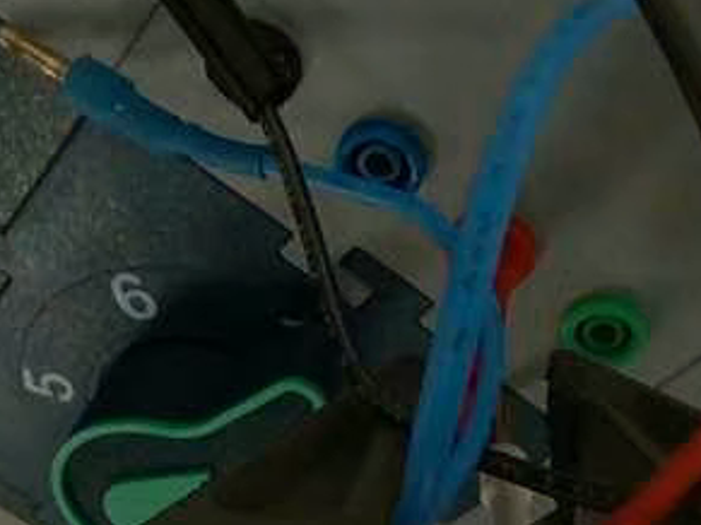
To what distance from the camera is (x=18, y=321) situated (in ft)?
0.630

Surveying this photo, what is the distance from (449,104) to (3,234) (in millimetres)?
83

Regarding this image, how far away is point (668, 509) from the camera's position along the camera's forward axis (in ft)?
0.287

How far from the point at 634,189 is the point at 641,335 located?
0.026 metres

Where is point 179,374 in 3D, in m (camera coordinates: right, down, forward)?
(-0.029, 0.019, 0.177)

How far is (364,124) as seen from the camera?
0.149 m

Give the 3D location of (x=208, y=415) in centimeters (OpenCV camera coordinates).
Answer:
(-2.2, 2.4, 16.7)

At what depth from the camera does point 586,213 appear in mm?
150

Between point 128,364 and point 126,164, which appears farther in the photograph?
point 128,364

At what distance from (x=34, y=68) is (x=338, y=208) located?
0.050 meters

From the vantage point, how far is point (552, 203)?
15.1 centimetres

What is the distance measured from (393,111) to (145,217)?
4.8 centimetres

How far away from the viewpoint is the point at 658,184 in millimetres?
144

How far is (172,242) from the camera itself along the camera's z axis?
172 mm

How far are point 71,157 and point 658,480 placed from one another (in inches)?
4.37

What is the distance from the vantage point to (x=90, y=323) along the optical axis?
188 millimetres

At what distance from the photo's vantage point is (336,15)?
5.51 inches

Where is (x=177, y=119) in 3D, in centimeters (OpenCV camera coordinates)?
(-2.5, -2.1, 15.1)

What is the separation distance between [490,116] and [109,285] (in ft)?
0.250
